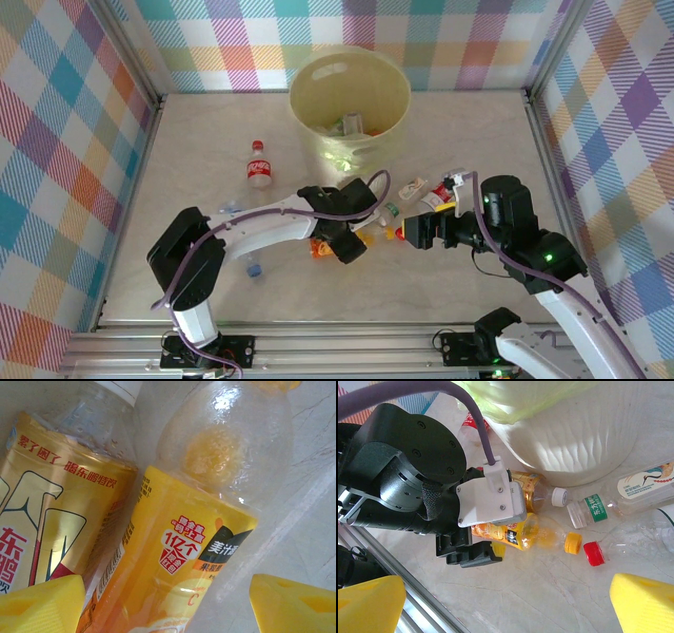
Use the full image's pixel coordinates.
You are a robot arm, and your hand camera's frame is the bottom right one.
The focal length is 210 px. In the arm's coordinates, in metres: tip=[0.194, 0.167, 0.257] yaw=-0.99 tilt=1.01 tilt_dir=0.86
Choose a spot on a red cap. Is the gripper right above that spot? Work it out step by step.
Red cap: pixel (594, 553)
Where the gripper would land: (577, 606)
Gap right in the image: about 0.038 m
Gap up in the image: about 0.061 m
Image right, in the arm's axes = (cos(yaw), sin(yaw)) = (cos(-0.99), sin(-0.99)) = (0.549, -0.836)
Image up, in the arm's axes = (-sin(yaw), cos(yaw)) = (0.836, 0.549)
Move = gap right * image right + gap up * image up = 0.038 * (0.549, -0.836) + 0.061 * (0.836, 0.549) = (0.072, 0.002) m
New position = tip + move = (0.194, 0.167) + (0.072, 0.002) = (0.266, 0.169) m
Length of the move = sqrt(0.072^2 + 0.002^2) = 0.072 m
Lined up (within 0.02 m)? 0.072 >= 0.02, so no
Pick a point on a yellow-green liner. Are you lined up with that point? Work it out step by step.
Yellow-green liner: pixel (511, 399)
Where the gripper would land: (577, 606)
Gap right in the image: about -0.003 m
Gap up in the image: about 0.172 m
Image right, in the arm's axes = (cos(yaw), sin(yaw)) = (cos(-0.99), sin(-0.99)) = (0.549, -0.836)
Image up, in the arm's axes = (-sin(yaw), cos(yaw)) = (0.836, 0.549)
Move = gap right * image right + gap up * image up = -0.003 * (0.549, -0.836) + 0.172 * (0.836, 0.549) = (0.142, 0.097) m
New position = tip + move = (0.194, 0.167) + (0.142, 0.097) = (0.336, 0.264) m
Length of the move = sqrt(0.142^2 + 0.097^2) = 0.172 m
Lined up (within 0.02 m)? 0.172 >= 0.02, so no
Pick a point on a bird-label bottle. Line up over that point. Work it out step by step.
Bird-label bottle: pixel (644, 483)
Where the gripper would land: (577, 606)
Gap right in the image: about 0.115 m
Gap up in the image: about 0.137 m
Image right, in the arm's axes = (cos(yaw), sin(yaw)) = (cos(-0.99), sin(-0.99)) = (0.549, -0.836)
Image up, in the arm's axes = (-sin(yaw), cos(yaw)) = (0.836, 0.549)
Move = gap right * image right + gap up * image up = 0.115 * (0.549, -0.836) + 0.137 * (0.836, 0.549) = (0.178, -0.021) m
New position = tip + move = (0.194, 0.167) + (0.178, -0.021) = (0.372, 0.146) m
Length of the move = sqrt(0.178^2 + (-0.021)^2) = 0.179 m
Lined up before moving (within 0.02 m)? 0.179 >= 0.02, so no
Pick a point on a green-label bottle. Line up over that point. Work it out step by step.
Green-label bottle: pixel (596, 510)
Where the gripper would land: (577, 606)
Gap right in the image: about 0.053 m
Gap up in the image: about 0.119 m
Image right, in the arm's axes = (cos(yaw), sin(yaw)) = (cos(-0.99), sin(-0.99)) = (0.549, -0.836)
Image up, in the arm's axes = (-sin(yaw), cos(yaw)) = (0.836, 0.549)
Move = gap right * image right + gap up * image up = 0.053 * (0.549, -0.836) + 0.119 * (0.836, 0.549) = (0.129, 0.021) m
New position = tip + move = (0.194, 0.167) + (0.129, 0.021) = (0.323, 0.188) m
Length of the move = sqrt(0.129^2 + 0.021^2) = 0.131 m
Lined up before moving (within 0.02 m)? 0.131 >= 0.02, so no
